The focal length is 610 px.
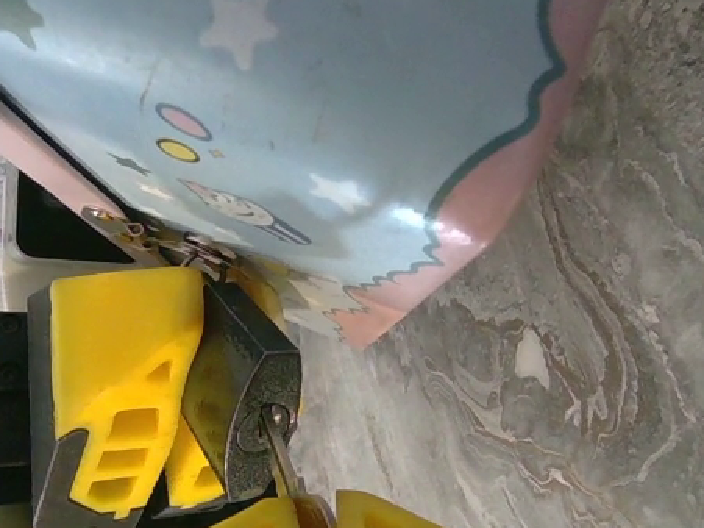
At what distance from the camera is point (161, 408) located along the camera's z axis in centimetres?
12.1

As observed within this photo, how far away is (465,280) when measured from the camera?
252mm

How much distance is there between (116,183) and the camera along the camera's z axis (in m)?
0.091

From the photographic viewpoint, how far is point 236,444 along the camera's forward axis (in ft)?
0.364

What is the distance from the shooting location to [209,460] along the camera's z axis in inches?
4.62

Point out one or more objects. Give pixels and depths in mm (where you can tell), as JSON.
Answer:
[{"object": "key", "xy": [278, 452]}, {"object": "padlock", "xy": [244, 386], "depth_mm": 106}]

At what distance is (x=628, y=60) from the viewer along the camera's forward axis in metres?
0.157

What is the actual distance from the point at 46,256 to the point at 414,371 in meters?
0.192

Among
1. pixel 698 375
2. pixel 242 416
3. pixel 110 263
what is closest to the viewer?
pixel 242 416

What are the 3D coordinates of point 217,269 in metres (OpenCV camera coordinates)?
(-0.028, 0.001, 0.124)

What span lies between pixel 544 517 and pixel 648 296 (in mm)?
86

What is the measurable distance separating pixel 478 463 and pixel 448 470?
0.034 meters

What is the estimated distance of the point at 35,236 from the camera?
181 millimetres

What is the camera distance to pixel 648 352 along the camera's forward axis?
0.149 m

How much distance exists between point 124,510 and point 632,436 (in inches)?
4.97

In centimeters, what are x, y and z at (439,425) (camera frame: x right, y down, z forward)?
(4.0, 7.5, 28.1)

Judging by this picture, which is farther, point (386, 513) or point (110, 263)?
point (110, 263)

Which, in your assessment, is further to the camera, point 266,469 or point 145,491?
point 145,491
